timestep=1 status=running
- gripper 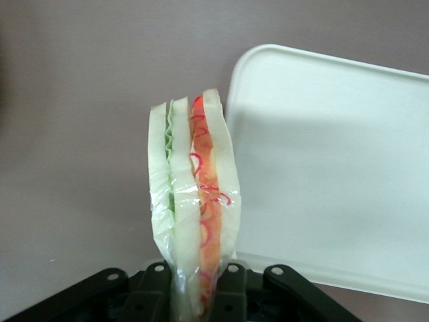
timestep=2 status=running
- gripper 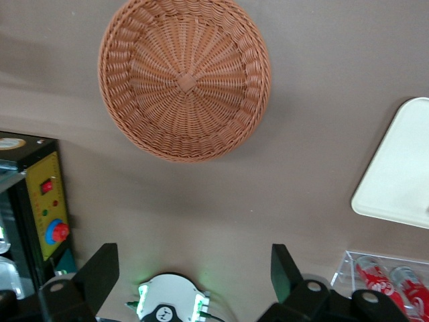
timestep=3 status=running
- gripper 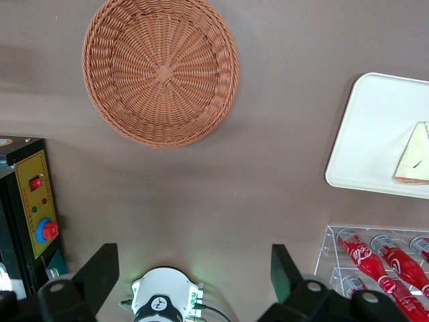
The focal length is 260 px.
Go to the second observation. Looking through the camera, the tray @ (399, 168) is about 534 mm away.
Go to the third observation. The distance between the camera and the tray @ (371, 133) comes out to 591 mm.
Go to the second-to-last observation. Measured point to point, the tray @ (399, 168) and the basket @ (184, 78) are 470 mm apart.
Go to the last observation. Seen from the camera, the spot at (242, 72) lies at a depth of 540 mm.
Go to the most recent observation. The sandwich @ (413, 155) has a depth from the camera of 582 mm.
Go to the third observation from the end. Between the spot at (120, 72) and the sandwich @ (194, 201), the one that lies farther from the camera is the spot at (120, 72).
